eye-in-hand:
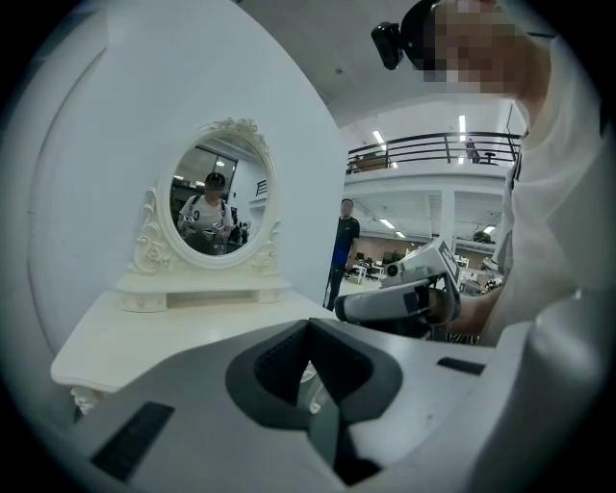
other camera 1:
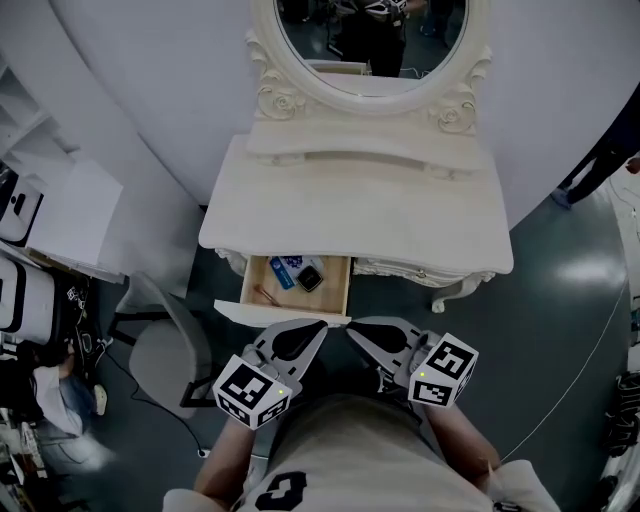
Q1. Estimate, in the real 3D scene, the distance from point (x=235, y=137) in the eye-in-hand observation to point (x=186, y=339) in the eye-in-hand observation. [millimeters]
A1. 806mm

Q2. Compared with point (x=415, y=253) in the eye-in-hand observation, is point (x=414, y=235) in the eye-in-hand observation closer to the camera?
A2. No

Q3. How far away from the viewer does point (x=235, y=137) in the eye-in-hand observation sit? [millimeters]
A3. 542mm

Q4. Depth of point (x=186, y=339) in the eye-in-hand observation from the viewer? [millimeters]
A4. 295mm

